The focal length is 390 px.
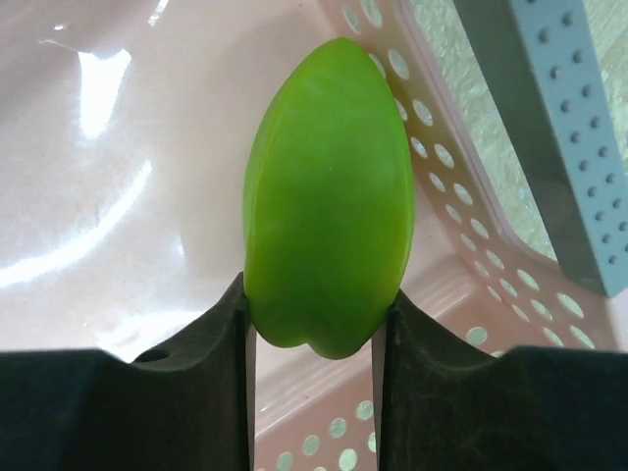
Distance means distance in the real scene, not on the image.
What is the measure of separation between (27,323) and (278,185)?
11.7cm

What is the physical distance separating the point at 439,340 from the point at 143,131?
110 mm

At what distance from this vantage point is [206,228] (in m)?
0.143

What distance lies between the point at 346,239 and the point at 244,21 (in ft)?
0.246

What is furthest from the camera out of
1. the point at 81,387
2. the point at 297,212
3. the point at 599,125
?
the point at 297,212

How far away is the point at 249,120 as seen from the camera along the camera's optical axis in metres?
0.130

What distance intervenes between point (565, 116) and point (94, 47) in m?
0.124

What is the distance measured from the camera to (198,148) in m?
0.131

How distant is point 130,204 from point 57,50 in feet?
0.163

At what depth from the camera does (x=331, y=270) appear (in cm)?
10.7

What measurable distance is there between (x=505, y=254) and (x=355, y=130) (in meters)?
0.064

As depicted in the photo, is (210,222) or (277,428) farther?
(210,222)

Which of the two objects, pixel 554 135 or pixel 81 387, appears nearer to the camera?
pixel 81 387

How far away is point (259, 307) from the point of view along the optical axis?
11.0 cm

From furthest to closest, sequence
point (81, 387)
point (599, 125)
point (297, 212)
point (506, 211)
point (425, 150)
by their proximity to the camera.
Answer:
1. point (506, 211)
2. point (425, 150)
3. point (297, 212)
4. point (599, 125)
5. point (81, 387)

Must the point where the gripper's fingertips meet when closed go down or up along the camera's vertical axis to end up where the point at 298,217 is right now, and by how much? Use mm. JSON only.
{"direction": "up", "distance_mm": 22}

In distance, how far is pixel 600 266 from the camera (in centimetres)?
8.2

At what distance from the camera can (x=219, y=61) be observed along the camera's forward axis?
121 millimetres

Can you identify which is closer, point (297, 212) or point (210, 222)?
point (297, 212)

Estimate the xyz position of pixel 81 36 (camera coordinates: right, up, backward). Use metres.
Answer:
(-0.070, 0.060, -0.111)

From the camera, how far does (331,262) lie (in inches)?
4.19

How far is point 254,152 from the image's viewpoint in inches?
4.39

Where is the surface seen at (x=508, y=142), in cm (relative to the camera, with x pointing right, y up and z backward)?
(7.6, 3.9, -15.4)

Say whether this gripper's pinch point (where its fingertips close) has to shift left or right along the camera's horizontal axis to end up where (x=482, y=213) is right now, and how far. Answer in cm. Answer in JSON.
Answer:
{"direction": "right", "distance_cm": 5.1}

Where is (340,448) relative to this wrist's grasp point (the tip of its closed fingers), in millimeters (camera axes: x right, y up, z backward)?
(10, -74, -15)

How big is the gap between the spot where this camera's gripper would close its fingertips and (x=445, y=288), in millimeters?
64

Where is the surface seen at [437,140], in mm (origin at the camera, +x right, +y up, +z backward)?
(34, 29, -113)
